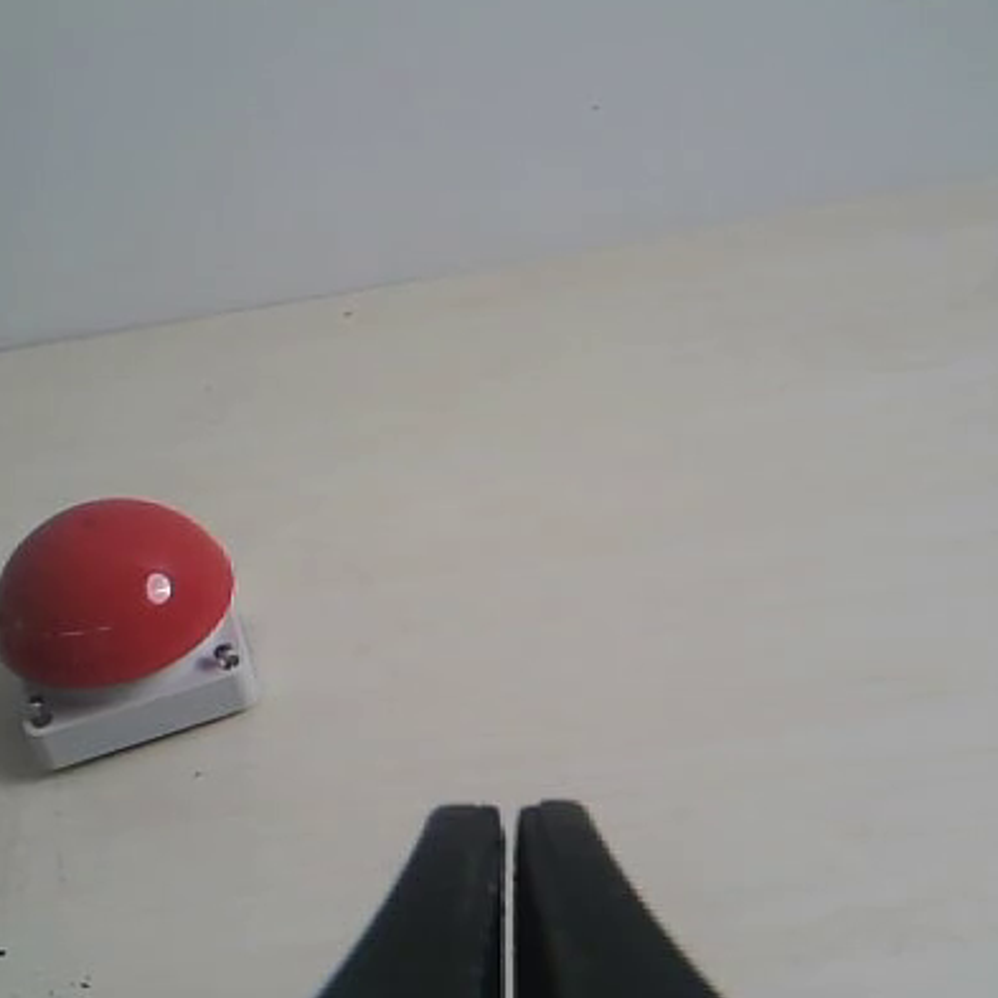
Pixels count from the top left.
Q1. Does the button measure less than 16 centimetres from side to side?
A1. yes

